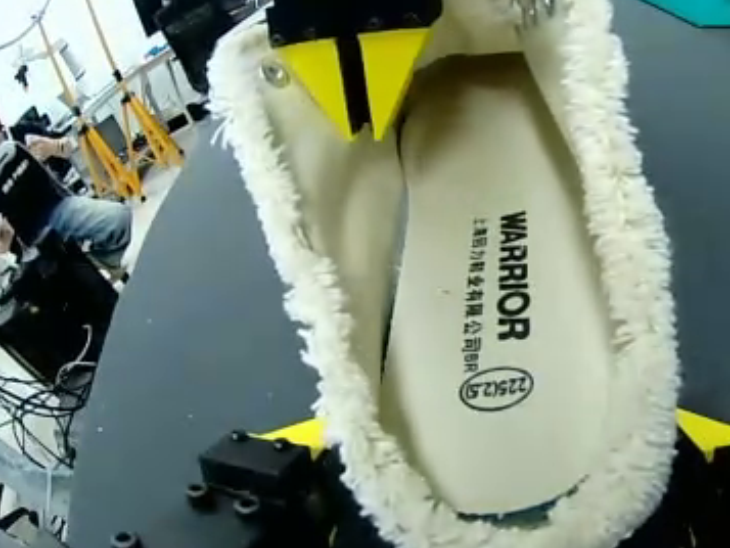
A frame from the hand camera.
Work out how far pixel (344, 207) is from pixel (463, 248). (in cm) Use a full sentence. The real-world distance between pixel (344, 207) and pixel (463, 248) is approximately 3.7 cm.
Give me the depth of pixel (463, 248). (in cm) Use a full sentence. From where the picture was taken, pixel (463, 248) is about 11.5 cm away.
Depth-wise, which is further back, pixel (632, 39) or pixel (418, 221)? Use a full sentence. Seen from the camera, of pixel (632, 39) and pixel (418, 221) the further one is pixel (632, 39).
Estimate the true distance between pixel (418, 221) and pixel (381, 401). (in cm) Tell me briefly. Straight-line distance, pixel (418, 221) to pixel (381, 401): 5.6 cm.
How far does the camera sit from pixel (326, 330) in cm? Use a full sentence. In this image, the depth of pixel (326, 330) is roughly 9.0 cm.
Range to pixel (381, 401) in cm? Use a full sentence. The distance between the lens and pixel (381, 401) is 9.6 cm.
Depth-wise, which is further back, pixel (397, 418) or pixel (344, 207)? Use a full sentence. Measured from the camera, the farther of pixel (397, 418) and pixel (344, 207) is pixel (344, 207).
